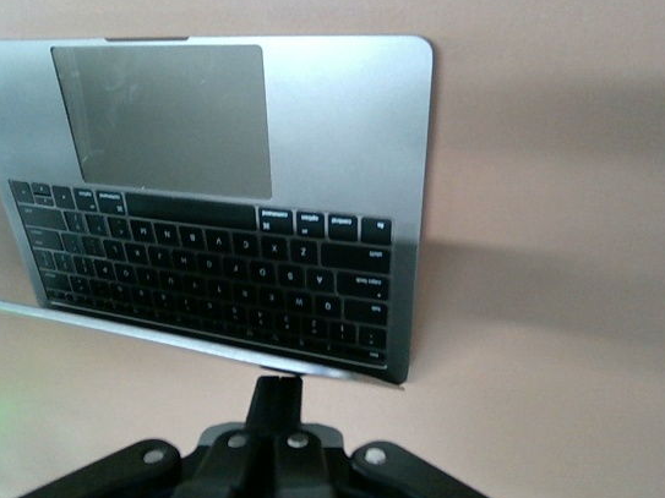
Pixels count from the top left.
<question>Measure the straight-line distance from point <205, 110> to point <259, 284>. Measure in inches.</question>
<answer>4.4 in</answer>
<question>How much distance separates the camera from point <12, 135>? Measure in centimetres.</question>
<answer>30.7 cm</answer>
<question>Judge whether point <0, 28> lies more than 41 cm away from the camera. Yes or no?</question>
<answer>no</answer>
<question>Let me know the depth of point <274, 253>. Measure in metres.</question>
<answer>0.291 m</answer>
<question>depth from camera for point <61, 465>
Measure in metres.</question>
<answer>0.507 m</answer>
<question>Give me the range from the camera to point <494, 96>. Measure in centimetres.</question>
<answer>22.5 cm</answer>
